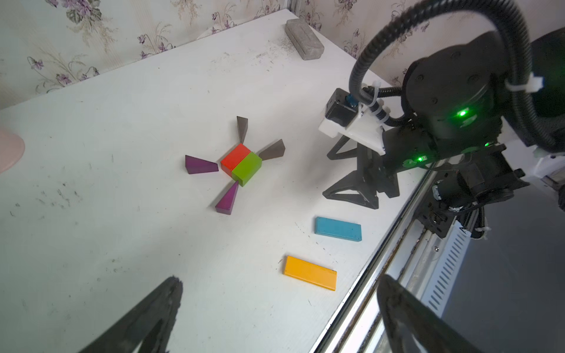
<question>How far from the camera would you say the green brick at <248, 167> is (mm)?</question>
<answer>394mm.</answer>
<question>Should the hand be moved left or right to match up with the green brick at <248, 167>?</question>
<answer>Left.</answer>
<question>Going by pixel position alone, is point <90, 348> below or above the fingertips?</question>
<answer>Below.</answer>
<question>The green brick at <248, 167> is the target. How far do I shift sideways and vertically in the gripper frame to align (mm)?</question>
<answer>Left 61mm, down 79mm.</answer>
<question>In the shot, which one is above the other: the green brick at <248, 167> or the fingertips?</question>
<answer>The green brick at <248, 167>.</answer>
